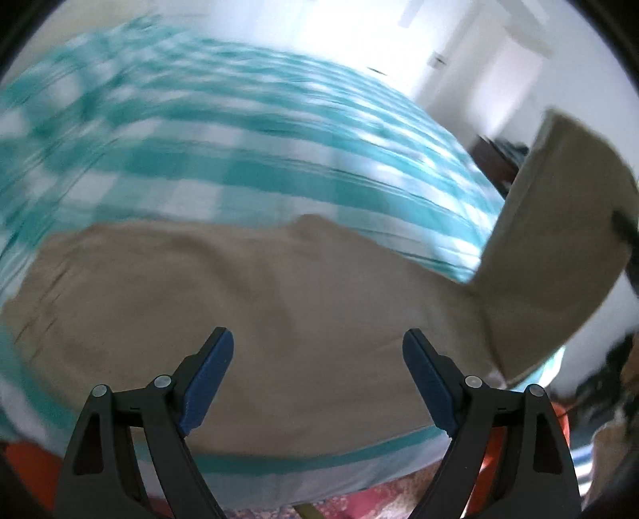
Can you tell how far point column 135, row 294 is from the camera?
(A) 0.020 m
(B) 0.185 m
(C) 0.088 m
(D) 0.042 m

(B) 0.185 m

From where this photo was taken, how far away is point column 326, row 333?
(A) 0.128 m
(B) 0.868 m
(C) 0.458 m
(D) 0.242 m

(D) 0.242 m

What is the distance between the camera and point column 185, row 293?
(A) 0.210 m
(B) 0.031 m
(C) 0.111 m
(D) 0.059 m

(A) 0.210 m

